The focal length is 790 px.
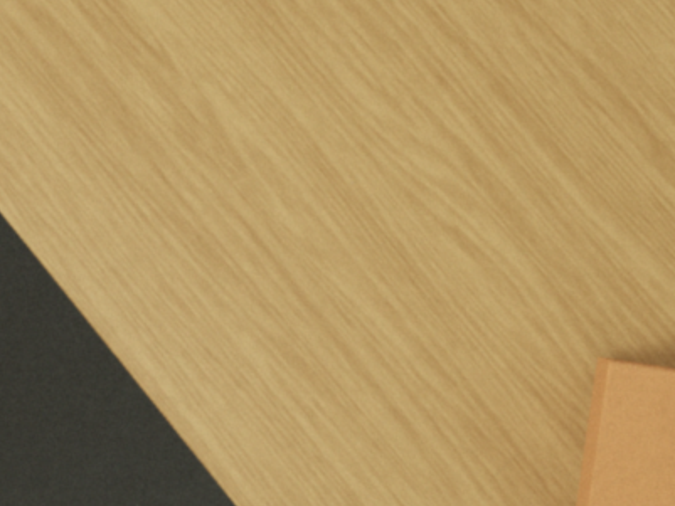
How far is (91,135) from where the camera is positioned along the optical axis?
0.352 metres

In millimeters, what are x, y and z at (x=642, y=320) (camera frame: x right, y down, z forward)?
(117, 26, 291)

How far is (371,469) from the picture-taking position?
0.310 metres

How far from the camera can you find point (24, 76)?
14.23 inches

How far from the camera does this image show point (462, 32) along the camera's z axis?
1.048 feet

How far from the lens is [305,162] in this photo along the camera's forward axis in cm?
32.9

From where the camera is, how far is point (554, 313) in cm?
29.9

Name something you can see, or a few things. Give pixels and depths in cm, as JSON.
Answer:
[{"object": "box", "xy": [648, 469], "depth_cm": 24.3}]

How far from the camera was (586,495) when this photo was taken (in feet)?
0.844

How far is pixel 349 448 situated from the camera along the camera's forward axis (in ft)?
1.026

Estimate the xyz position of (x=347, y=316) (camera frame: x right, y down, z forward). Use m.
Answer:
(0.005, 0.026, 0.318)
